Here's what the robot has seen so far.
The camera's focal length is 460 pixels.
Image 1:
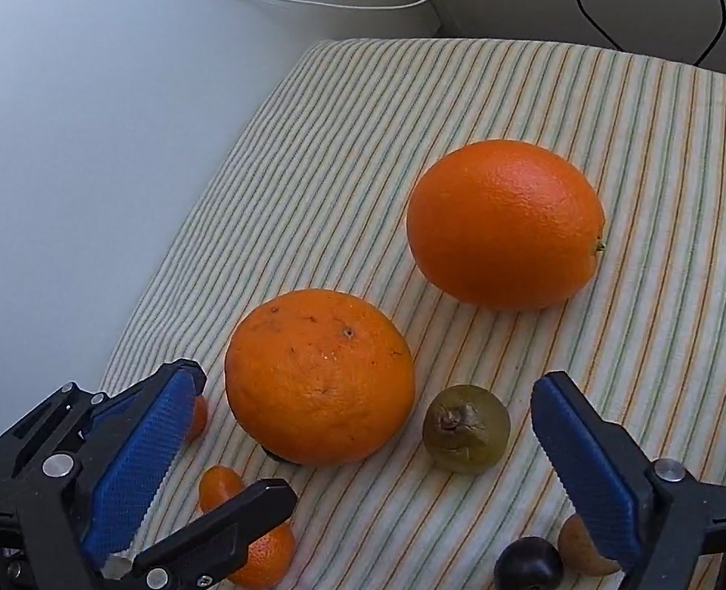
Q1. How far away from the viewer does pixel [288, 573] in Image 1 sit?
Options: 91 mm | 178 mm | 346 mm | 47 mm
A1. 178 mm

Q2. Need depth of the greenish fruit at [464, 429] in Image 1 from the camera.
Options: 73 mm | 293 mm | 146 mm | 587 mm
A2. 146 mm

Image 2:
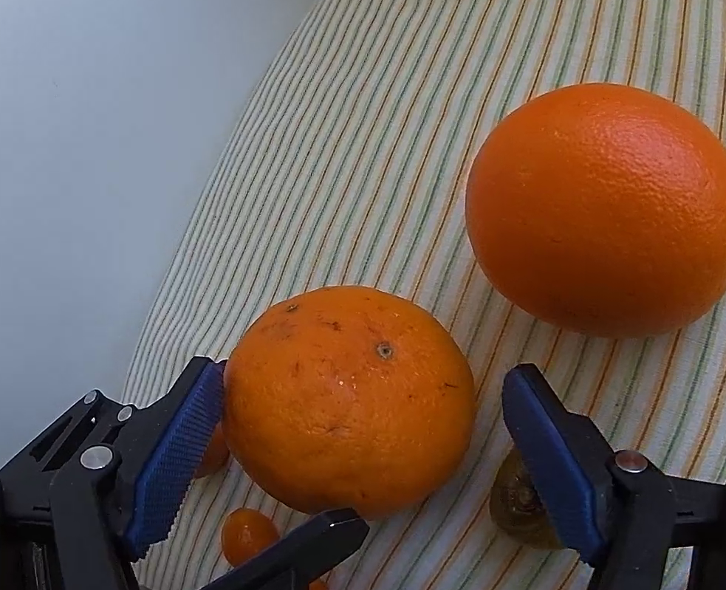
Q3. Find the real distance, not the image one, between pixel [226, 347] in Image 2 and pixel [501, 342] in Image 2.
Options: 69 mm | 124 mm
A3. 124 mm

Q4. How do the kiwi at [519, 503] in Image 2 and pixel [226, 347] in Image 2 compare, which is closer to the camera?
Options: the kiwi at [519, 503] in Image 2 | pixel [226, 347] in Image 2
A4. the kiwi at [519, 503] in Image 2

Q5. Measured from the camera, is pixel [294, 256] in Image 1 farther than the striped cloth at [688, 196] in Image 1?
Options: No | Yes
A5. Yes

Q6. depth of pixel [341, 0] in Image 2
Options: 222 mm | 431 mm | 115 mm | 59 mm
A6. 222 mm

